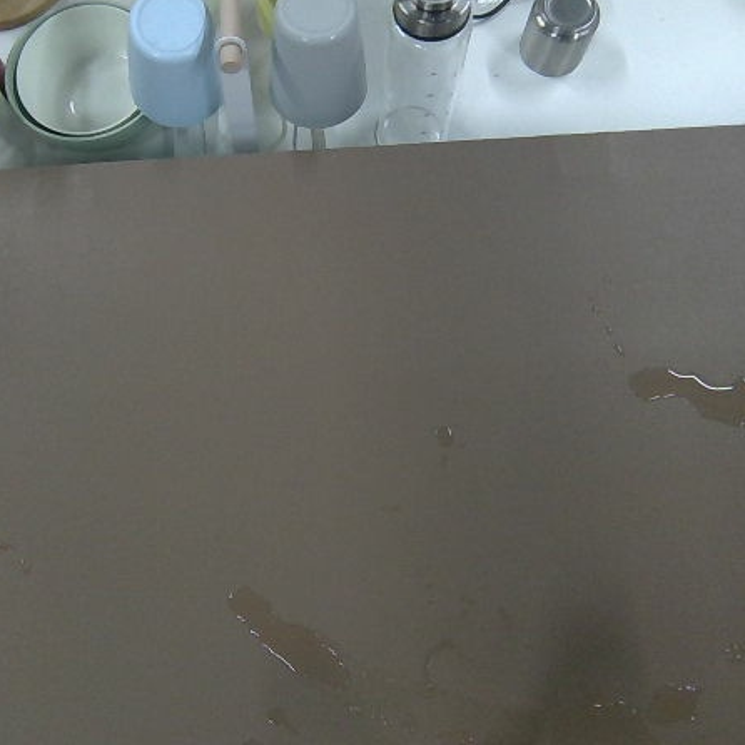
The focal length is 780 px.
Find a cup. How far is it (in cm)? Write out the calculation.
Location: (316, 69)
Opposite edges: (273, 54), (363, 54)
Apparent size = 363 - 273 = 90 px
True size ≈ 6.3 cm
Depth = focal length * true size / apparent size = 780 * 6.3 / 90 = 54.6 cm
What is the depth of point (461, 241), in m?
0.530
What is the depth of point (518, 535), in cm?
47.4
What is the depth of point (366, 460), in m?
0.490
